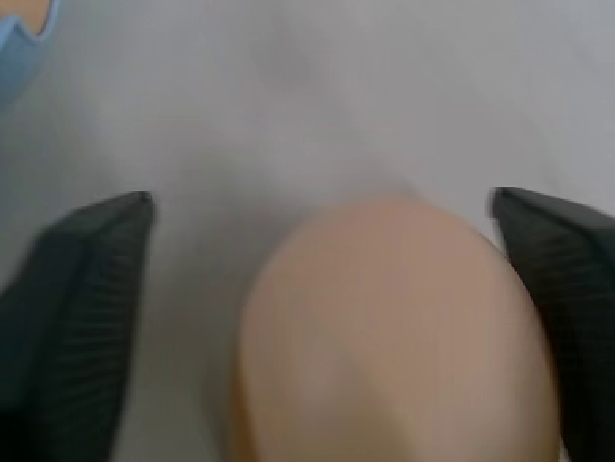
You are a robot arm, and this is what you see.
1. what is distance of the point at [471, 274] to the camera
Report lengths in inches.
About 3.0 inches.
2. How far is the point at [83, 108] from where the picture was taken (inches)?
About 5.2 inches.
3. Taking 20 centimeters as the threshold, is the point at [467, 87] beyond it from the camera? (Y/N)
N.
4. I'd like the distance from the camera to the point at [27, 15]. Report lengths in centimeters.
About 11.5 centimeters.
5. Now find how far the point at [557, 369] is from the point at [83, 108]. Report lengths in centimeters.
About 10.6 centimeters.
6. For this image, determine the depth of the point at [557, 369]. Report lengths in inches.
About 3.2 inches.
